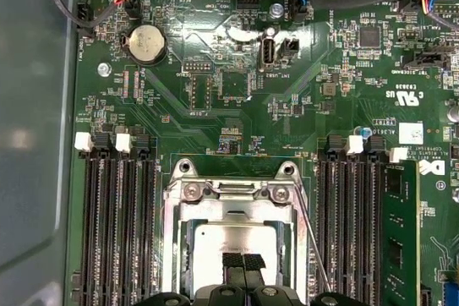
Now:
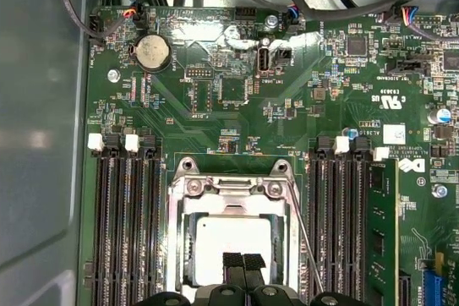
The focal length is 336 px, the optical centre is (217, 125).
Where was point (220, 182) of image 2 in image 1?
[220, 185]
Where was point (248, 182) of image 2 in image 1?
[252, 185]
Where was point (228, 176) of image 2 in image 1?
[229, 179]
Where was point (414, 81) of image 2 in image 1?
[433, 75]
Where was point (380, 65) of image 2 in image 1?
[396, 58]
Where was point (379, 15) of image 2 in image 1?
[394, 3]
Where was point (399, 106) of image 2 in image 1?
[416, 103]
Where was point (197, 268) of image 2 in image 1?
[195, 280]
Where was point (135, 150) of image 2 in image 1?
[127, 150]
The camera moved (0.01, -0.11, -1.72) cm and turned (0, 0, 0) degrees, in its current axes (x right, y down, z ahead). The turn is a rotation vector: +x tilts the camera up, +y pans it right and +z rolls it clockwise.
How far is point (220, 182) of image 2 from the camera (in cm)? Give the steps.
In image 1: (220, 185)
Lens distortion: small
Without the rotation = (220, 185) rotated by (0, 0, 0) degrees = (220, 185)
Disparity in y = 185 - 182 = 3 px, too small to triangulate
Depth ≈ 19.2 cm
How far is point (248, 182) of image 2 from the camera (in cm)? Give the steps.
In image 1: (252, 185)
Lens distortion: small
Without the rotation = (252, 185) rotated by (0, 0, 0) degrees = (252, 185)
Disparity in x = 252 - 248 = 4 px, too small to triangulate
Depth ≈ 19.2 cm
